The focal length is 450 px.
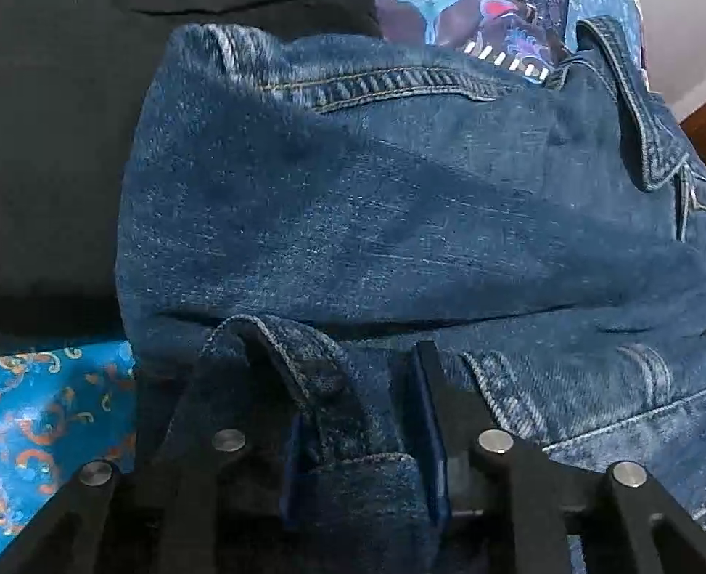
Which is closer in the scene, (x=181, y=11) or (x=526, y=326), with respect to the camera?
(x=526, y=326)

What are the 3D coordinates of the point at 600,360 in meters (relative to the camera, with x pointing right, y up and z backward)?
(0.075, -0.024, -0.120)

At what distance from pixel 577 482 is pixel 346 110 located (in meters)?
0.106

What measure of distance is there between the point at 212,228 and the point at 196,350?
0.107ft

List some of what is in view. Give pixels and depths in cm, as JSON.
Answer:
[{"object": "blue denim jacket", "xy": [434, 211], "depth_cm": 13.0}, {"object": "patchwork bedspread", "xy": [27, 430], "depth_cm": 13.6}]

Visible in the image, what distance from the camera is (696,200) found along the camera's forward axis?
19.8 centimetres

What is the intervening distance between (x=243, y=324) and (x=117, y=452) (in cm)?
10.4

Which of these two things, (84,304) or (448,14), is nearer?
(84,304)

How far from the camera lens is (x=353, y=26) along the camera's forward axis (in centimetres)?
19.4

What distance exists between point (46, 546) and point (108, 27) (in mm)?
142

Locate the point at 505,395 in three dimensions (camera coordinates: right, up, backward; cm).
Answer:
(3.8, -2.8, -10.7)

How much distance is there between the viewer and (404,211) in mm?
125

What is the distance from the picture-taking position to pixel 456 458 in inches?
3.00

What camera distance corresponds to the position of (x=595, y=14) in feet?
1.360

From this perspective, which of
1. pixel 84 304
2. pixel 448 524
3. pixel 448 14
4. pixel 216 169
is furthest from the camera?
pixel 448 14

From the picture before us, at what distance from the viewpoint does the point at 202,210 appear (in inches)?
3.72

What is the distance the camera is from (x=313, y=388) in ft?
0.308

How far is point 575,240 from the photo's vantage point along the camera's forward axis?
152 mm
